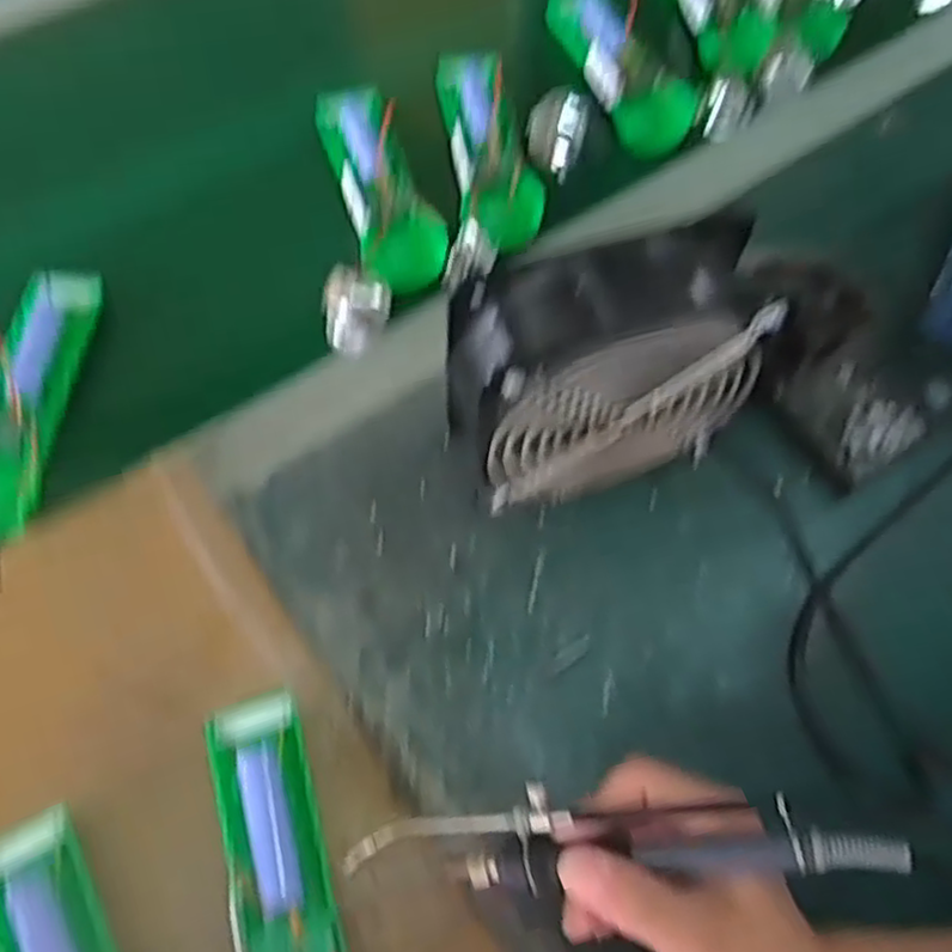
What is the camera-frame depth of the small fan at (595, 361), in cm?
43.5
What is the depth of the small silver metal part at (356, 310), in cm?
52.0
